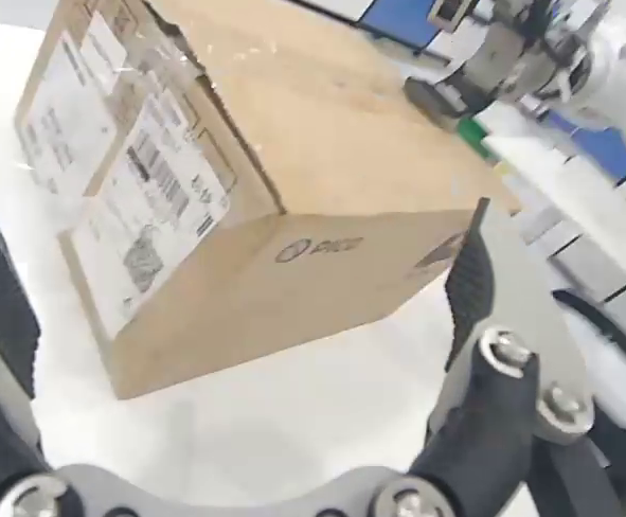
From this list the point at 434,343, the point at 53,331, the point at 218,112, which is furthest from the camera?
the point at 434,343

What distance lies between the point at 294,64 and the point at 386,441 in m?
0.283

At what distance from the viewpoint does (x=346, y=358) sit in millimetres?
442

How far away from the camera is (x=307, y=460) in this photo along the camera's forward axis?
1.155 ft

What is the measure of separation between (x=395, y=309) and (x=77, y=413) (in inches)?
13.26

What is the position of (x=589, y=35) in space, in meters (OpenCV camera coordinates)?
(0.229, -0.184, 0.429)

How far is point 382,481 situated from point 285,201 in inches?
5.77

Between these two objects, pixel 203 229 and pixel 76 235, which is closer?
pixel 203 229

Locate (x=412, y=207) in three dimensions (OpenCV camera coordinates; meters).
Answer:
(0.053, -0.028, 0.283)

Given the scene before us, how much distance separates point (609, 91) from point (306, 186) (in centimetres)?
37.8

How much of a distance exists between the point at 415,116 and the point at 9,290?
0.357 m

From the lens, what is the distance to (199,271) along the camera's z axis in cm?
23.3

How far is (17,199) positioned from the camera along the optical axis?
31.7 cm

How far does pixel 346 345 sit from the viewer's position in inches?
17.72

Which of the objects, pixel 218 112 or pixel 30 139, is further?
pixel 30 139

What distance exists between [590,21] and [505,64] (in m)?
0.083

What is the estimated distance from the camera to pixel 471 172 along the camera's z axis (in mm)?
395

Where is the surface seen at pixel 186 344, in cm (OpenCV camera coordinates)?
(-6.6, 4.6, 27.1)

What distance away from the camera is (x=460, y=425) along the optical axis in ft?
0.266

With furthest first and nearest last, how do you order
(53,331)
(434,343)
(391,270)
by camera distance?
1. (434,343)
2. (391,270)
3. (53,331)

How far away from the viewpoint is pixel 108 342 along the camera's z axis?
0.925 feet

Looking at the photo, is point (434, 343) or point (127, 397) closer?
point (127, 397)

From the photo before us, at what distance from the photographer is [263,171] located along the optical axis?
20.7cm
